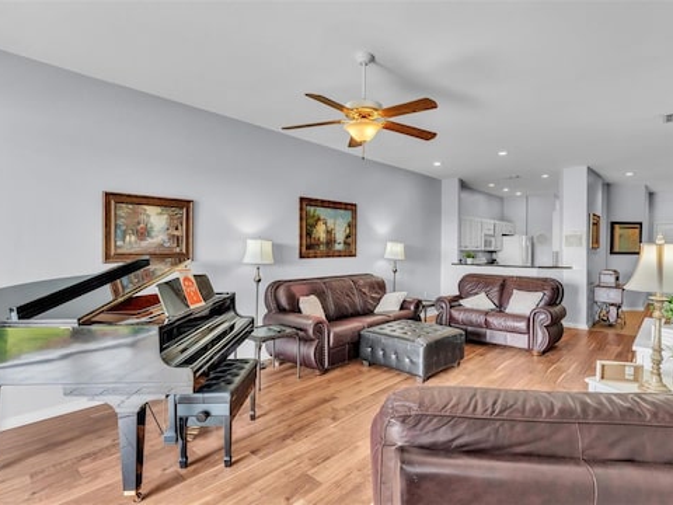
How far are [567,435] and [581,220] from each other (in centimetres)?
613

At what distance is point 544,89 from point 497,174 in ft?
12.3

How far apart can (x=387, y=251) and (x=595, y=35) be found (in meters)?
3.83

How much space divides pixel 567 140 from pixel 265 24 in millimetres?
3830

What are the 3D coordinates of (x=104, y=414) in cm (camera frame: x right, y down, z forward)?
(-180, 126, 321)

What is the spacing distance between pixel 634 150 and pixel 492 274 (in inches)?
103

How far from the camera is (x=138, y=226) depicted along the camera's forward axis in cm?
357

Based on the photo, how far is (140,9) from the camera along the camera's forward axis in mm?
2329

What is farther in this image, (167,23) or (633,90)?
(633,90)

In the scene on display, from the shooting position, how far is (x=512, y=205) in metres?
9.74

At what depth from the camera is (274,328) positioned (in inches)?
155

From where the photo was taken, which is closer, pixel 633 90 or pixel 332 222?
pixel 633 90

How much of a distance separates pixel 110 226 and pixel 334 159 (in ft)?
9.52

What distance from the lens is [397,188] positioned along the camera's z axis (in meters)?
6.44

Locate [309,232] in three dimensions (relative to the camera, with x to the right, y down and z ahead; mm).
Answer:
(-332, -257, 5057)

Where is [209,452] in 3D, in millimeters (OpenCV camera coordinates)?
(-786, 1252, 2538)

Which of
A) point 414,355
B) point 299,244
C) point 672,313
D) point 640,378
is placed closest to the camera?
point 640,378

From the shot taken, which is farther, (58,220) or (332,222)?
(332,222)

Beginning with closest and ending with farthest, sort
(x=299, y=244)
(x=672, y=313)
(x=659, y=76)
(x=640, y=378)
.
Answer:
(x=640, y=378) < (x=672, y=313) < (x=659, y=76) < (x=299, y=244)

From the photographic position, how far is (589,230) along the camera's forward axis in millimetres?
6054

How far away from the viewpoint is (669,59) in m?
2.58

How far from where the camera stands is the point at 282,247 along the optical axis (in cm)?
477

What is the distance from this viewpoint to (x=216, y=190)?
163 inches
